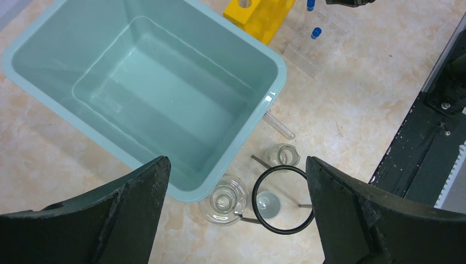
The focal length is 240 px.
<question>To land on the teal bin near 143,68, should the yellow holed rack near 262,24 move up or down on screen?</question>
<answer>down</answer>
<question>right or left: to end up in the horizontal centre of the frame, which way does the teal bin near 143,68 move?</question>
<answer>right</answer>
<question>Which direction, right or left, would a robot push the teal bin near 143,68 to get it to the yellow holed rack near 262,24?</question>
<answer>right</answer>
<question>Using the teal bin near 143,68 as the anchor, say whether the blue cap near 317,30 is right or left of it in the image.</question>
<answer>right</answer>
